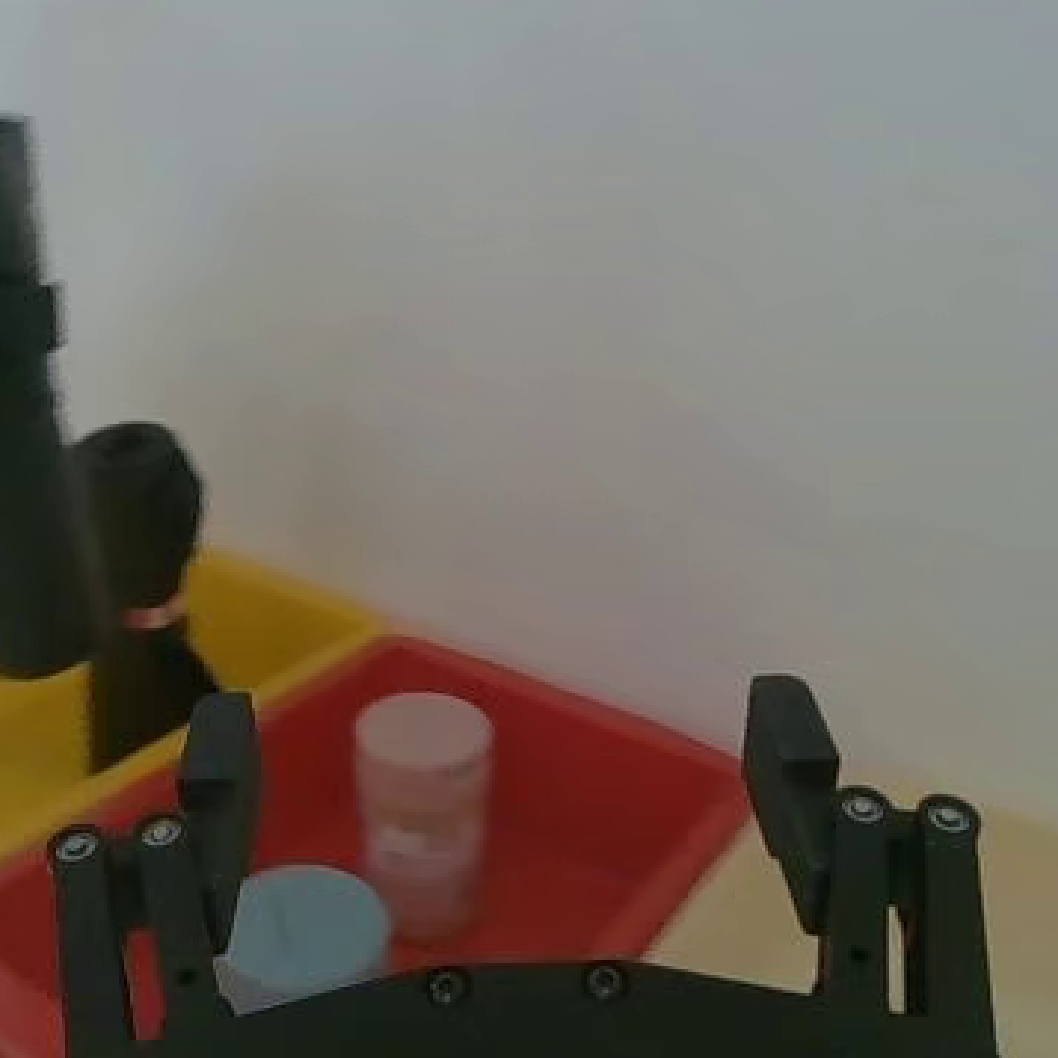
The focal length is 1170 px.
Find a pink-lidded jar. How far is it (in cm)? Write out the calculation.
Pixel: (422, 745)
Opposite edges: (425, 694), (425, 940)
Span in pixels = 940 − 694 = 246 px
True span ≈ 8.9 cm
Depth = focal length × true span / span in pixels = 1170 × 8.9 / 246 = 42.3 cm
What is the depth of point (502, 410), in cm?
48.2
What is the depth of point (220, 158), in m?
0.530
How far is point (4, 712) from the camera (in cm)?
54.7
